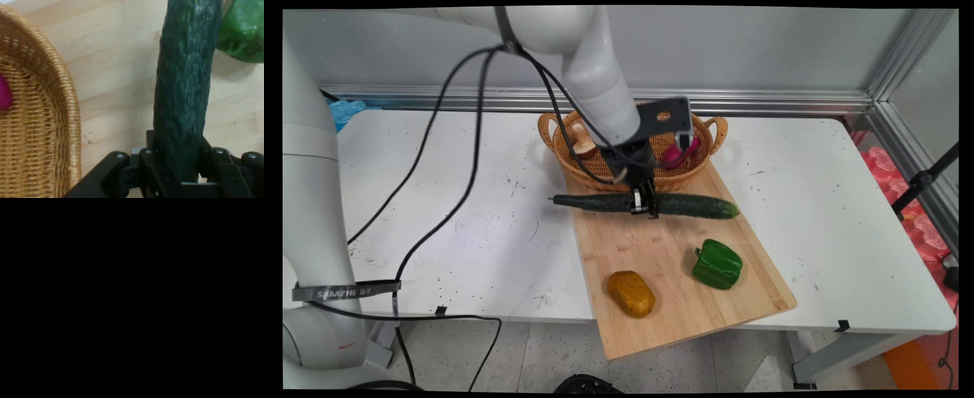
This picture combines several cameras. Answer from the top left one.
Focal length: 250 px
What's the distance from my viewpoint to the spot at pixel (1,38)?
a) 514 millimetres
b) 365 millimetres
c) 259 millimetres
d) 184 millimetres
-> c
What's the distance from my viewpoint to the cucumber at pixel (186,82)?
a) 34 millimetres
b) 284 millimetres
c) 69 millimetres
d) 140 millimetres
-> d
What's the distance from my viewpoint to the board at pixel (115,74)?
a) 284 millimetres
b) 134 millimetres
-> a
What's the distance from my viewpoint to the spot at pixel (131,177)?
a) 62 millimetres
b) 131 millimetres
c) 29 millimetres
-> b
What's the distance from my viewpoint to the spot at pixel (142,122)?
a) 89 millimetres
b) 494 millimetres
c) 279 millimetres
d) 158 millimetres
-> c
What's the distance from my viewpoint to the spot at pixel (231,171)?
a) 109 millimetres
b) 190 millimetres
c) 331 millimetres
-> a
